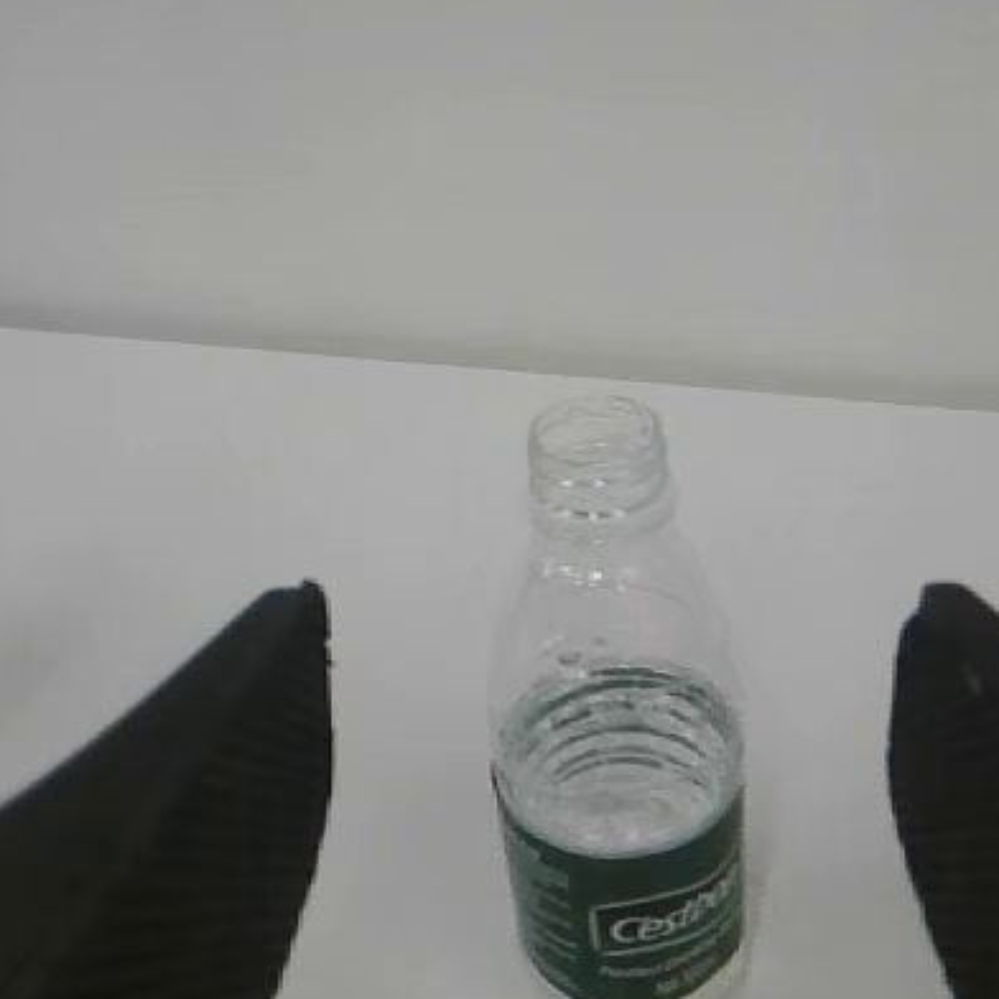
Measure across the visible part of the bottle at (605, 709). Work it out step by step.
Real size ≈ 5.8 cm
Edges: (489, 712), (739, 707)
Size in pixels = √((739 - 489)² + (712 - 707)²) = 250 px
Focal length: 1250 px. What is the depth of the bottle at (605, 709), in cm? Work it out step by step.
Distance from the camera = focal length × real size / size in pixels = 1250 × 5.8 / 250 = 29.0 cm
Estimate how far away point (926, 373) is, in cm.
56.1
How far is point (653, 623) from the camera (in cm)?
27.5
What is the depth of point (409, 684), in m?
0.432
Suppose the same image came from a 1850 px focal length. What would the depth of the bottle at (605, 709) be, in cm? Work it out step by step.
Distance from the camera = focal length × real size / size in pixels = 1850 × 5.8 / 250 = 42.9 cm
